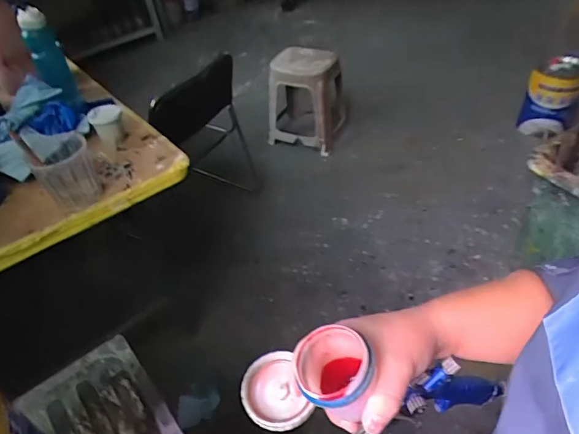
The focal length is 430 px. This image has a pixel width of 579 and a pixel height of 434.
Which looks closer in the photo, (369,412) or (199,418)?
(369,412)

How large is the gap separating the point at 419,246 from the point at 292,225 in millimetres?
536

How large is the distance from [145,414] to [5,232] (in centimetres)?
47.3

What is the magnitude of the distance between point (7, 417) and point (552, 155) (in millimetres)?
1446

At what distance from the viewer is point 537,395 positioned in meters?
0.27

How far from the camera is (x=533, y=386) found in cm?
27.1

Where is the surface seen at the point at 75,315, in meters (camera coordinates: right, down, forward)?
(-0.983, 0.454, 1.949)

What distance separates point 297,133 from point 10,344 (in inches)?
66.79

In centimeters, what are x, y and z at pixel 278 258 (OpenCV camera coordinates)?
(-4.4, 16.9, 173.5)

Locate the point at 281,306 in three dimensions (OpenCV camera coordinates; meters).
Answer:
(-0.031, 0.341, 1.612)

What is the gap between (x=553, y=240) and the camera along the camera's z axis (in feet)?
4.33

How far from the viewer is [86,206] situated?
2.701ft

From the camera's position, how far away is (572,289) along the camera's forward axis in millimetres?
279

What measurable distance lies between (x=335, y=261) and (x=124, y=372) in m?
1.16

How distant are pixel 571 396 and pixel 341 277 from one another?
143.9 centimetres

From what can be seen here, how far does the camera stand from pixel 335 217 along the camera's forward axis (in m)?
1.89

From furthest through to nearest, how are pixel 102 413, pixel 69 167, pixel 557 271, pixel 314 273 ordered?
1. pixel 314 273
2. pixel 69 167
3. pixel 102 413
4. pixel 557 271

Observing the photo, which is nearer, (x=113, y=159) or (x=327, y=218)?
(x=113, y=159)

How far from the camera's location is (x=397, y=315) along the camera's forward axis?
0.37 m

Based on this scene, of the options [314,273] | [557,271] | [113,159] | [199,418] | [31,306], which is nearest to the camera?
[557,271]

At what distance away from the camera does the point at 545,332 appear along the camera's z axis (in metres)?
0.28

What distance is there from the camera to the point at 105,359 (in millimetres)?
691

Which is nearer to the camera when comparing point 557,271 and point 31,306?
point 557,271
